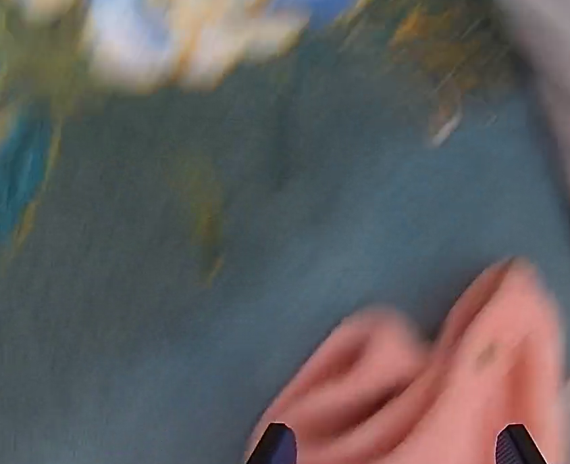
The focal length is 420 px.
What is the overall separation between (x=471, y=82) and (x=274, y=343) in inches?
8.95

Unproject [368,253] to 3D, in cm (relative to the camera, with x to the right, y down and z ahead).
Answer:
(4.6, 1.2, 22.4)

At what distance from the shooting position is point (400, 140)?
239 millimetres

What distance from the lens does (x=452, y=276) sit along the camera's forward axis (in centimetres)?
25.1

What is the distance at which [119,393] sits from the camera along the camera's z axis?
0.533 feet

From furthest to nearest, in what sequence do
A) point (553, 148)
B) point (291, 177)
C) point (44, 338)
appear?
point (553, 148) → point (291, 177) → point (44, 338)

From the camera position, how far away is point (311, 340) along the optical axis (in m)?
0.205

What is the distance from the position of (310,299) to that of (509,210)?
7.05 inches

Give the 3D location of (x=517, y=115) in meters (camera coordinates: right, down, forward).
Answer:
(0.179, -0.103, 0.290)

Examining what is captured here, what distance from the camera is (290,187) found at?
0.677 ft

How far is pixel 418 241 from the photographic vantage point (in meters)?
0.241

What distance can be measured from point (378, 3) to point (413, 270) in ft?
0.576

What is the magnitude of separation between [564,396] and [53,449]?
1.190ft

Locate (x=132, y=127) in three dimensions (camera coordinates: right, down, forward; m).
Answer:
(-0.070, -0.048, 0.175)

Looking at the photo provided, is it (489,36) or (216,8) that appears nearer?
(216,8)

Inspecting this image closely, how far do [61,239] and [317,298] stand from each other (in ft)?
0.420

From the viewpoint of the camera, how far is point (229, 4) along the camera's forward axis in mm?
196

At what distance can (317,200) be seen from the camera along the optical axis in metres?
0.213

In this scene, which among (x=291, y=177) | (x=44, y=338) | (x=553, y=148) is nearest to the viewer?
(x=44, y=338)

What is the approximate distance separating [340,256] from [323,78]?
9.9 centimetres

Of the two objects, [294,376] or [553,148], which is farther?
[553,148]

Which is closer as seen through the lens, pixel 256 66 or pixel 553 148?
pixel 256 66

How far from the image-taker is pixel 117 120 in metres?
0.172
